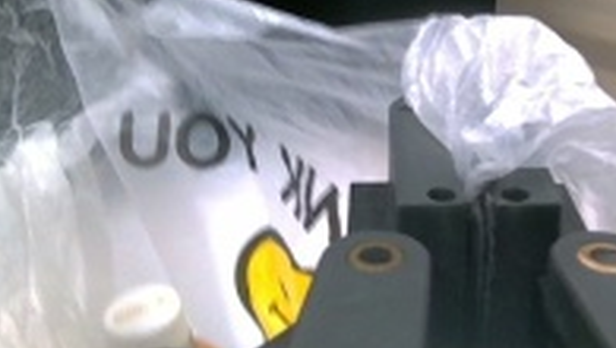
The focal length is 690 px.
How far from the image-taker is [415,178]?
87 mm

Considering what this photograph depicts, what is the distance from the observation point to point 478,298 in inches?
3.25

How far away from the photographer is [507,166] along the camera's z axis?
0.307 ft

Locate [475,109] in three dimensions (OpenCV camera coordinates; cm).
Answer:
(2.7, -1.0, 10.6)

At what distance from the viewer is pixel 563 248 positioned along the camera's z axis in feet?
0.231

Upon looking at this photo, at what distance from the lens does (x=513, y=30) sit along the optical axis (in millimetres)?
122

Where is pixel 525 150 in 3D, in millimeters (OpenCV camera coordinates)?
(33, -4, 101)

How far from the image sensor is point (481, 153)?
96 millimetres

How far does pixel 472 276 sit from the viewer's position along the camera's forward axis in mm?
83

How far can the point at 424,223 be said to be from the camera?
3.23 inches

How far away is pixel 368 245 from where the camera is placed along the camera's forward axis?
0.074 metres
